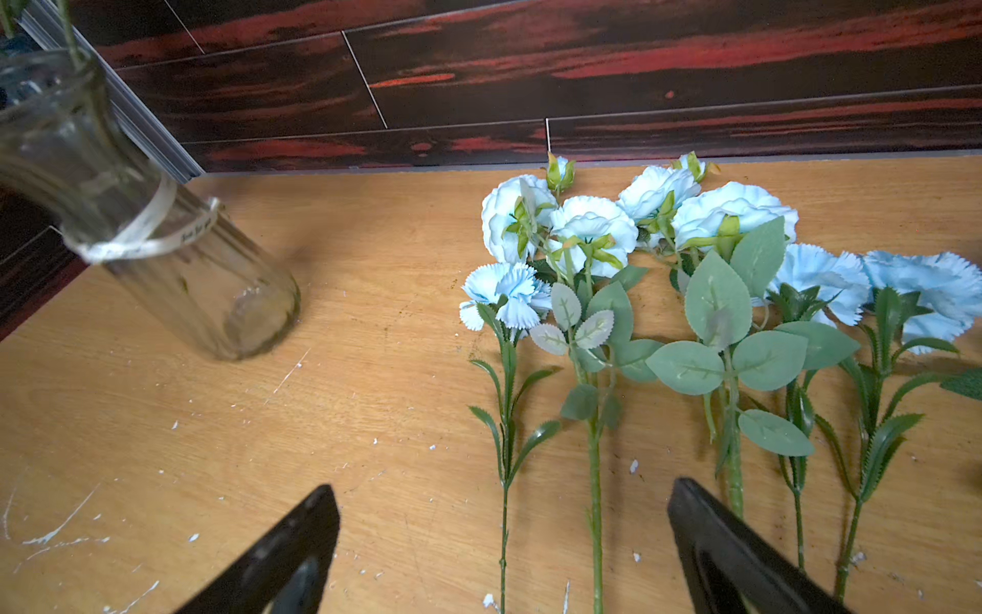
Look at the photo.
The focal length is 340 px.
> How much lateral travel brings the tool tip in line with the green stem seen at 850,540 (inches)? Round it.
right: 7 inches
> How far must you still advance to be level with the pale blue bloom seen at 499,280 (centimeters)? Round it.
18 centimeters
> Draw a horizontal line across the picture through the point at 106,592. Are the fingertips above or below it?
above
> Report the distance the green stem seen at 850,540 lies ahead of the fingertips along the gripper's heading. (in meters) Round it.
0.05 meters
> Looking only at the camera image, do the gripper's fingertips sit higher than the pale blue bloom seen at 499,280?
no
